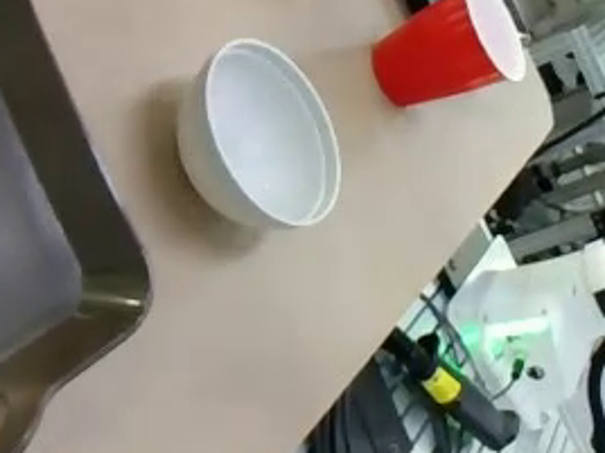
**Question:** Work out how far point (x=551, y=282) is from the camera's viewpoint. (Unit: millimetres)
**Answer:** About 968 mm

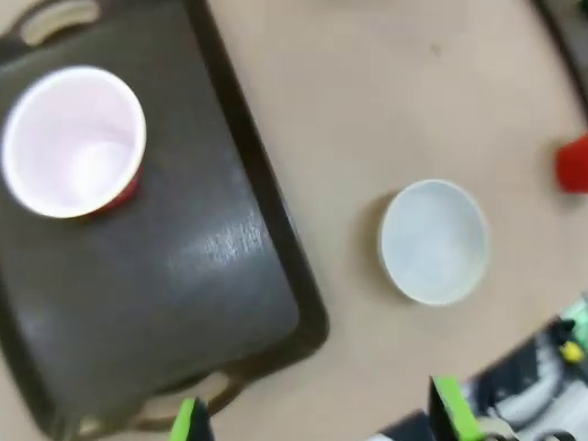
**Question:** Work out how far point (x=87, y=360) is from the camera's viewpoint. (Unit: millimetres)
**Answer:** About 315 mm

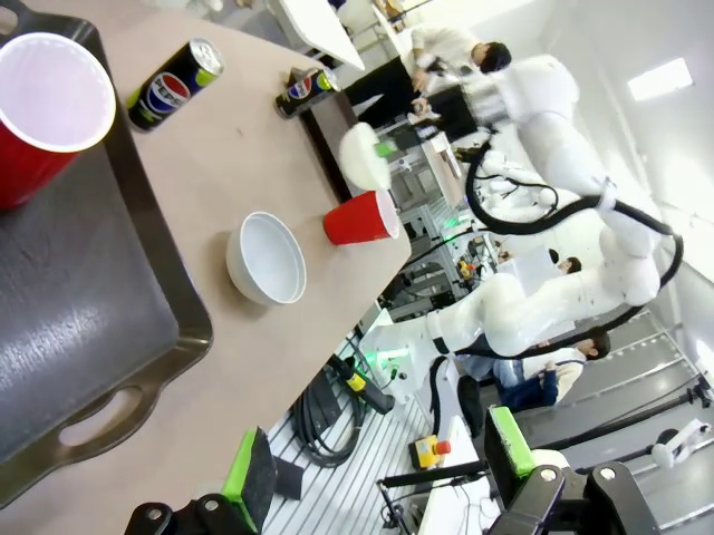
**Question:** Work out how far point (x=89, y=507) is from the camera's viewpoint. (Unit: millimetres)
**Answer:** About 210 mm

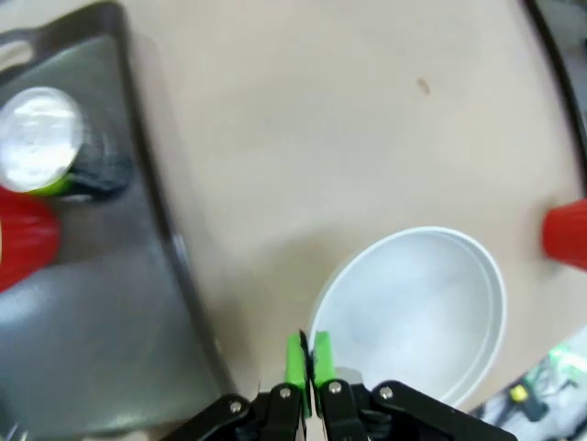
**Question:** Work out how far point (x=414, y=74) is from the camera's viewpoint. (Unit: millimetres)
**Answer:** About 280 mm

